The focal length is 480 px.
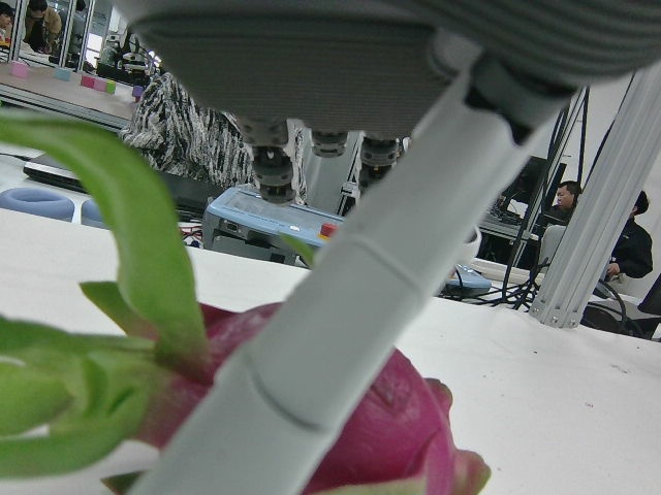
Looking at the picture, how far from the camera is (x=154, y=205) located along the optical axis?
0.294ft

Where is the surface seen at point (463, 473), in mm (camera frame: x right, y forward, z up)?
(34, 123, -59)

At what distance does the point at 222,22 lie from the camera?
7.5 centimetres

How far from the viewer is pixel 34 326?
0.106 meters

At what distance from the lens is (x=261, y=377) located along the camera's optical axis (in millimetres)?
63

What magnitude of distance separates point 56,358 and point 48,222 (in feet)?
1.259

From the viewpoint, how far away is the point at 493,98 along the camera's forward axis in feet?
0.219

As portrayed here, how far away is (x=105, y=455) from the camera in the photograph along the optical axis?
0.098m

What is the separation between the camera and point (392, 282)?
0.208ft

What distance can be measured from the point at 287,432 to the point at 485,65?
5.7 centimetres

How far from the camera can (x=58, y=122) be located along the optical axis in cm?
8.2

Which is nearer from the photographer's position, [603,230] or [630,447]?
[630,447]

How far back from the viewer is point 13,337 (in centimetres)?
10.1

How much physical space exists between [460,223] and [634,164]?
62.6 cm

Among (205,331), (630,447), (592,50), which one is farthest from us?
(630,447)

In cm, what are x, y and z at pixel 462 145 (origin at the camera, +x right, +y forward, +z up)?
(1.8, 6.7, 1.4)

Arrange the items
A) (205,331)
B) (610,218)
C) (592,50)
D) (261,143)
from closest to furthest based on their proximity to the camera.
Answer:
(592,50) → (205,331) → (261,143) → (610,218)

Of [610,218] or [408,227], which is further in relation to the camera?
[610,218]

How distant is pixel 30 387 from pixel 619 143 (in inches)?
25.66

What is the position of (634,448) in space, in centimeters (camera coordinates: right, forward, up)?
(20.4, 32.0, -13.7)

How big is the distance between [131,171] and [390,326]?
0.055 metres

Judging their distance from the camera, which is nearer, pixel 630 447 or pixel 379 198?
pixel 379 198

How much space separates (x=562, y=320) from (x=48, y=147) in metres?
0.630
